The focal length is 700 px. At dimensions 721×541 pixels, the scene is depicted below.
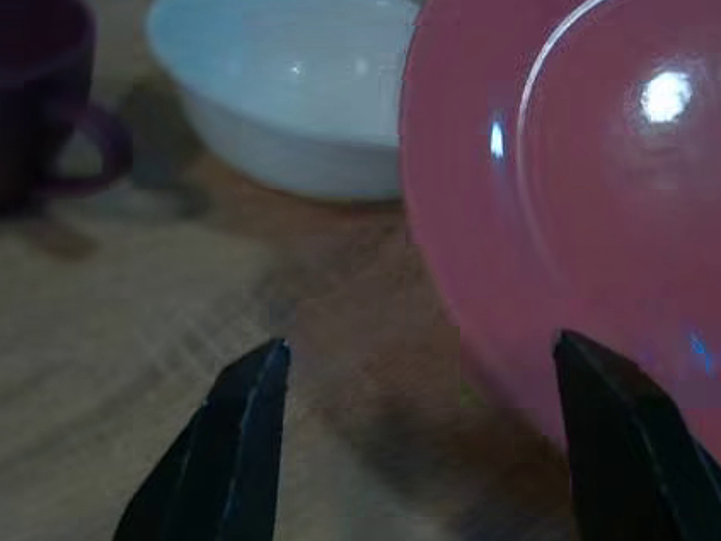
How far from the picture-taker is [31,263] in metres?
0.21

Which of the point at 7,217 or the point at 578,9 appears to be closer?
the point at 578,9

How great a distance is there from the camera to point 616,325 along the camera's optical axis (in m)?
0.16

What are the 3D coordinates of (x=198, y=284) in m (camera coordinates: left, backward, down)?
(0.052, -0.221, 0.004)

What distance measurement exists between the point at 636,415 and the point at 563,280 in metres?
0.09

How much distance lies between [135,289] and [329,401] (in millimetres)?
70

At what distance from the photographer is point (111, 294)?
211 mm

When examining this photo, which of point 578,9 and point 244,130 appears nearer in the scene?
point 578,9

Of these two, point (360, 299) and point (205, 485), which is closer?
point (205, 485)

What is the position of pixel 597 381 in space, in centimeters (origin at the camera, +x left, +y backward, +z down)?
(-3.1, -9.0, 1.4)

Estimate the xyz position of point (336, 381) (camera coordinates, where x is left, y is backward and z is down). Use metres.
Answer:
(0.007, -0.206, 0.033)

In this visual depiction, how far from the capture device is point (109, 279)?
0.21 m

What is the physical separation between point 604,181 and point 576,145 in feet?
0.04

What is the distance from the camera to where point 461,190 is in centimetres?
16.3

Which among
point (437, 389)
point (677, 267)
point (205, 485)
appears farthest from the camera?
point (437, 389)

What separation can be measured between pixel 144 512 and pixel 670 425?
5.9cm

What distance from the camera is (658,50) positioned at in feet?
0.57

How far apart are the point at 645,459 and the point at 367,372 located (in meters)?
0.14

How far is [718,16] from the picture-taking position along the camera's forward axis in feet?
0.57

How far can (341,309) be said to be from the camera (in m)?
0.23

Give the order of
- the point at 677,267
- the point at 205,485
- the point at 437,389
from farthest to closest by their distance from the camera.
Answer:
1. the point at 437,389
2. the point at 677,267
3. the point at 205,485

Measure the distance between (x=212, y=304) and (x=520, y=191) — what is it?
0.10 metres

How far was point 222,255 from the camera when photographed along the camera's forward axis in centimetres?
23.4
